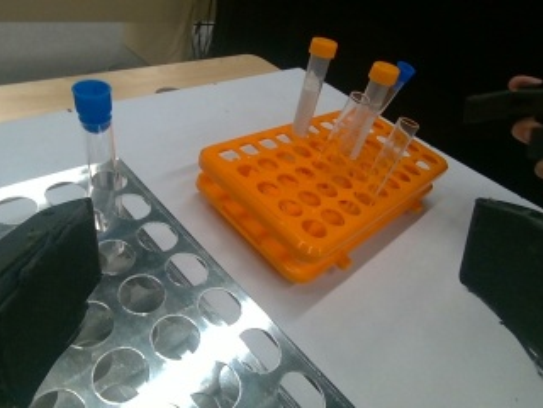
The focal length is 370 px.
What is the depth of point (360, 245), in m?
0.323
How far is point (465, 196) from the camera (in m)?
0.435
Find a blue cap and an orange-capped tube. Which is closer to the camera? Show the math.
Blue cap: pixel (92, 89), depth ~ 16.5 cm
Orange-capped tube: pixel (321, 50), depth ~ 29.5 cm
Comparison: 16.5 < 29.5
Answer: blue cap
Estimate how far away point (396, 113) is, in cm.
112.9
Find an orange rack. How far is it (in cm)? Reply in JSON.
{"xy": [287, 191], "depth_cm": 27.4}
